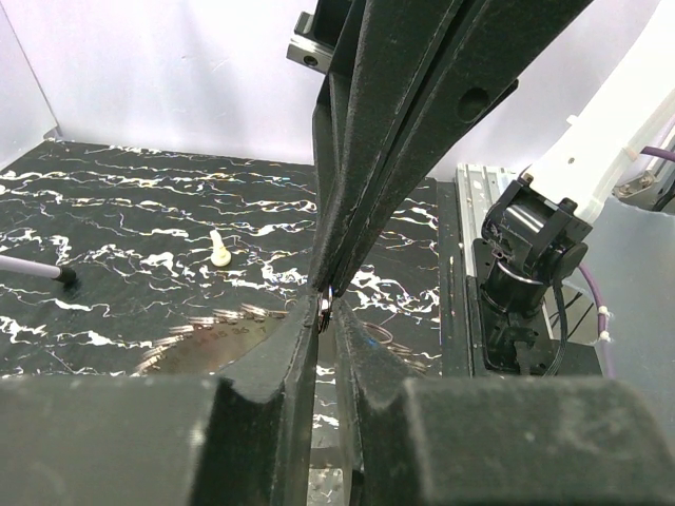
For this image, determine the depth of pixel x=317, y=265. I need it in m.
about 0.142 m
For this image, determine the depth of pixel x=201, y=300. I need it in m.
about 0.474 m
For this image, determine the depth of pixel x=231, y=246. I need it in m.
about 0.543 m
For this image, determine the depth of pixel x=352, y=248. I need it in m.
about 0.137 m
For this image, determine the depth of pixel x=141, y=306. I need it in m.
about 0.466 m
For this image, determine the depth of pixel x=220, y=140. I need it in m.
about 0.726 m
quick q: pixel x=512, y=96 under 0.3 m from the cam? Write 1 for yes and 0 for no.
0
